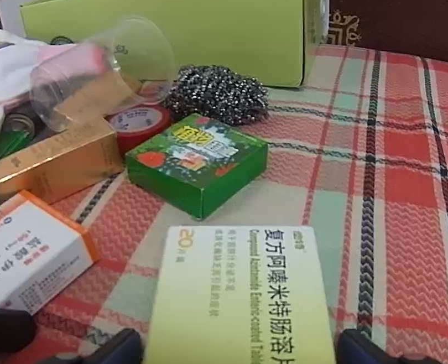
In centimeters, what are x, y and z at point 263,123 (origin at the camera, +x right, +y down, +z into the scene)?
(2.8, -4.3, 29.9)

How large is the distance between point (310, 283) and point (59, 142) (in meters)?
0.173

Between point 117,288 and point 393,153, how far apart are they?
196 millimetres

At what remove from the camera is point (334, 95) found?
0.330 meters

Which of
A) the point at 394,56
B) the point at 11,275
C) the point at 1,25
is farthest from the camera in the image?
the point at 1,25

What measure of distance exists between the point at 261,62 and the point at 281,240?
20.8cm

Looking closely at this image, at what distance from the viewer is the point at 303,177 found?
0.800 ft

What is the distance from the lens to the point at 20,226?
0.615 feet

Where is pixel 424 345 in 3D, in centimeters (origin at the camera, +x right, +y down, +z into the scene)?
(8.4, 6.6, 14.7)

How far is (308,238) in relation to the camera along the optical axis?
15.9 cm

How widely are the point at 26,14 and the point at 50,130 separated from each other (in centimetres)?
16.3

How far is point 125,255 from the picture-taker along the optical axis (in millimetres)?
198

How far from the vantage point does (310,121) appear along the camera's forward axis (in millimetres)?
298

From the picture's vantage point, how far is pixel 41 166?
222mm

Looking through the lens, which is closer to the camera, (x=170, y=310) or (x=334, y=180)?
(x=170, y=310)

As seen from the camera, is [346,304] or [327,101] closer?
[346,304]

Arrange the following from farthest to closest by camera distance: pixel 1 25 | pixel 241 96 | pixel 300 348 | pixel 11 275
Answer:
pixel 1 25
pixel 241 96
pixel 11 275
pixel 300 348

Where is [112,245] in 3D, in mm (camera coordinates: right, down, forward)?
(-57, 31, 204)

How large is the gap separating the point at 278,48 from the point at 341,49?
0.436ft

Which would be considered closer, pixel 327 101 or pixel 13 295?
pixel 13 295

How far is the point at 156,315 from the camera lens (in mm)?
131

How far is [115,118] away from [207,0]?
0.120 metres

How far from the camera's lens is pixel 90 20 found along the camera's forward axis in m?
0.344
